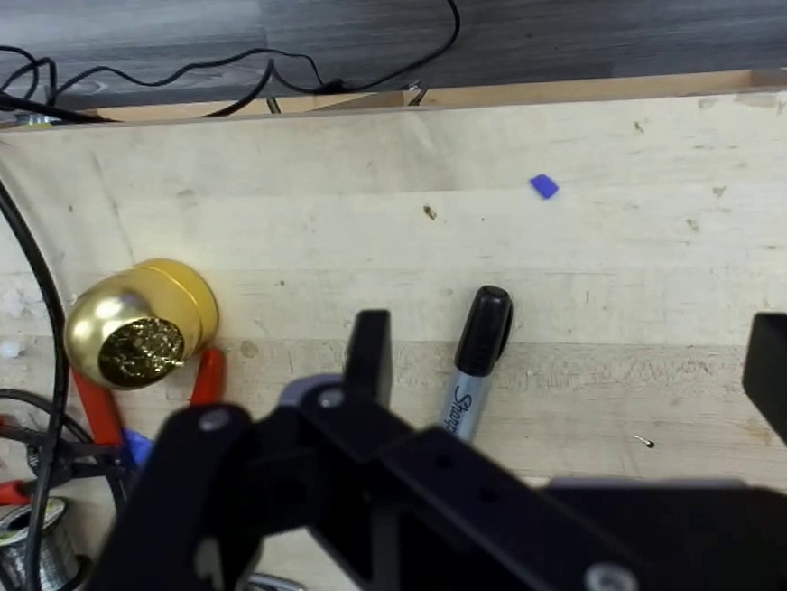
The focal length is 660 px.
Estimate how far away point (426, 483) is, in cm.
8.7
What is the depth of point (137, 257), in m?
0.42
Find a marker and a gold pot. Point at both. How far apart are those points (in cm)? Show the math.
Marker: pixel (489, 316), depth: about 36.6 cm
Gold pot: pixel (143, 316), depth: about 36.2 cm
Gap in the image plane: about 18.9 cm
Depth gap = 36.6 - 36.2 = 0.4 cm
Distance = sqrt(gap in the image plane^2 + depth gap^2) = sqrt(18.9^2 + 0.4^2) = 18.9 cm
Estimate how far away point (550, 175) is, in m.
0.36
